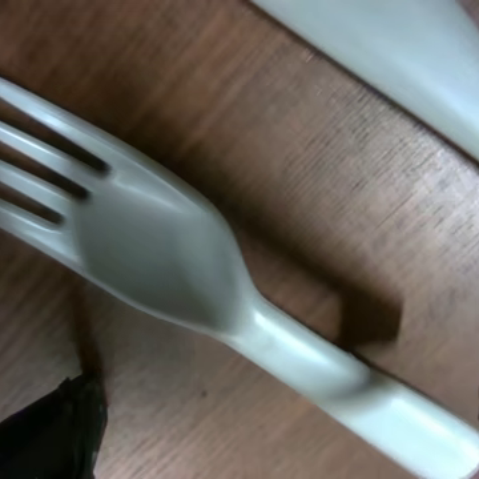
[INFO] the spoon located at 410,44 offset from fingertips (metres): right 0.02 / up 0.07 / forward 0.00
